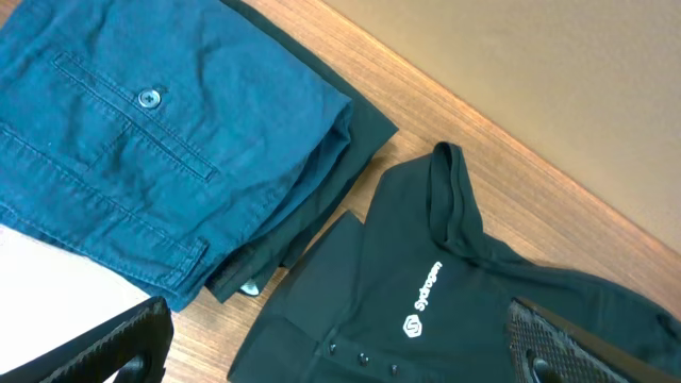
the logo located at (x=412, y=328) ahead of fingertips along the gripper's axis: 0.213 metres
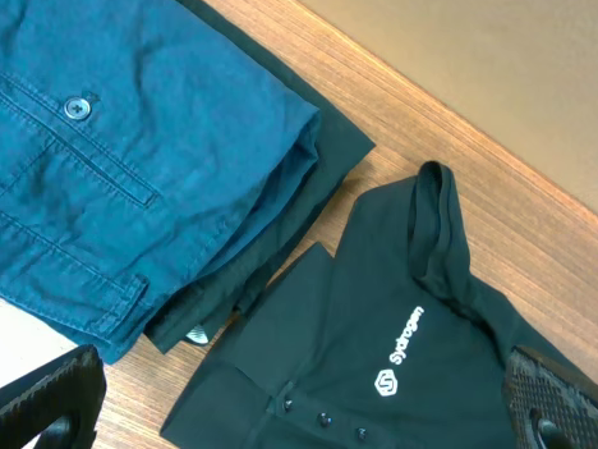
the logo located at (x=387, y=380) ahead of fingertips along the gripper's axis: 0.213 metres
